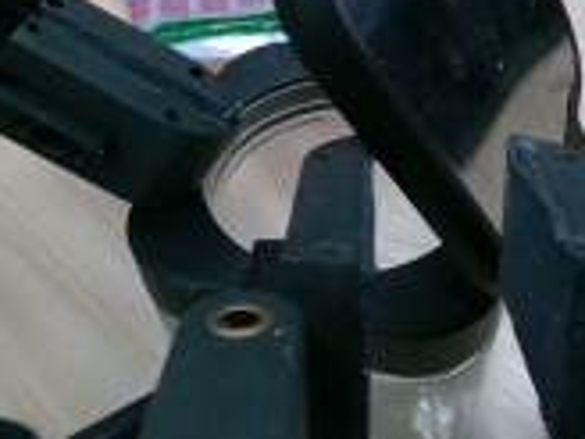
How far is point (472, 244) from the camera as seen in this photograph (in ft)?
0.328

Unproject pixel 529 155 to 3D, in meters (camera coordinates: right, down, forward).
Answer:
(0.029, -0.008, 0.091)

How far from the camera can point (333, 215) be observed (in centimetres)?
7.9

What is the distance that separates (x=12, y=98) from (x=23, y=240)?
13.8 cm

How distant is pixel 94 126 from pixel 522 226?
8.0cm

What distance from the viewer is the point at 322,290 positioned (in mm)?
72

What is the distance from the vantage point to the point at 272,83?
0.585ft

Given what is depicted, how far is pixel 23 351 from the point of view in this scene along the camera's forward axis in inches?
9.28

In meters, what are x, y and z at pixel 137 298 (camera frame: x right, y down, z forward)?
(-0.046, 0.023, 0.244)

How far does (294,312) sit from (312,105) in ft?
0.395

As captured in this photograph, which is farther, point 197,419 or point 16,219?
point 16,219

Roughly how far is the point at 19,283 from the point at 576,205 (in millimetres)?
207

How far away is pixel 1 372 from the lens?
0.763ft

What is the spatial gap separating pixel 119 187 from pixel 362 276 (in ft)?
0.268

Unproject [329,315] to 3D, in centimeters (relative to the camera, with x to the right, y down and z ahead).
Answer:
(0.4, 0.9, 7.2)

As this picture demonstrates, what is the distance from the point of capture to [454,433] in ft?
0.607

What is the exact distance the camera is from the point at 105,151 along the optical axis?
0.454ft

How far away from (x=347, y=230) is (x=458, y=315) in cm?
5.8

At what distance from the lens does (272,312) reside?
7.1cm
